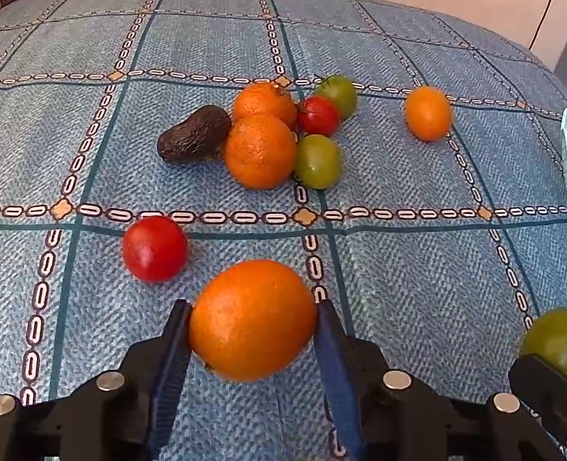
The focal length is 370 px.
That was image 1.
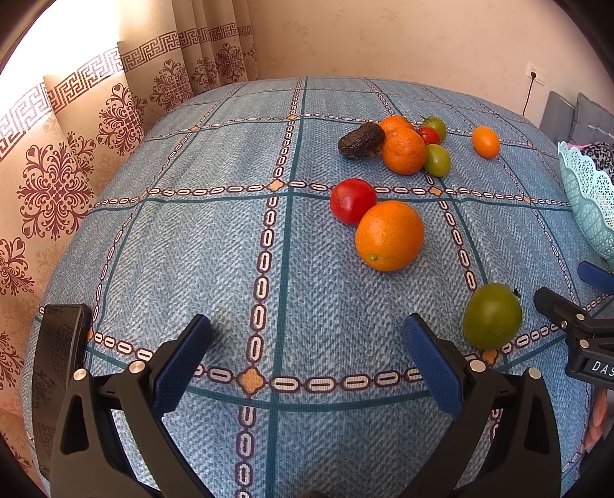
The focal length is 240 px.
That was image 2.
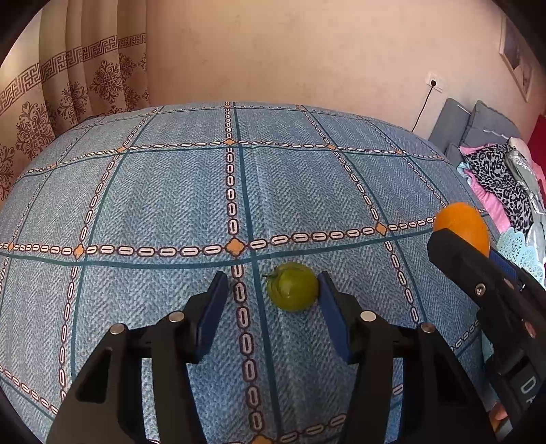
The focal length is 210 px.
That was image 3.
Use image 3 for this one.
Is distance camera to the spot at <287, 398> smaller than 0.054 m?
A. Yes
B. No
B. No
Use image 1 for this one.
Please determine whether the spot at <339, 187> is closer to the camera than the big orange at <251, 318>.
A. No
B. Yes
A. No
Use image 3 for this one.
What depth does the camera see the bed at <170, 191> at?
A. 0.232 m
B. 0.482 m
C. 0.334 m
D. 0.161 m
D. 0.161 m
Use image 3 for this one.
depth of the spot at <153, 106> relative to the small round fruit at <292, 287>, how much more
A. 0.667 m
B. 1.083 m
A. 0.667 m
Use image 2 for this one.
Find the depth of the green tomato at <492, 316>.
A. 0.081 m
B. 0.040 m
A. 0.081 m
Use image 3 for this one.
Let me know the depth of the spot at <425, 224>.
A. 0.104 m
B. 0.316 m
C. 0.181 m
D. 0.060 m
C. 0.181 m
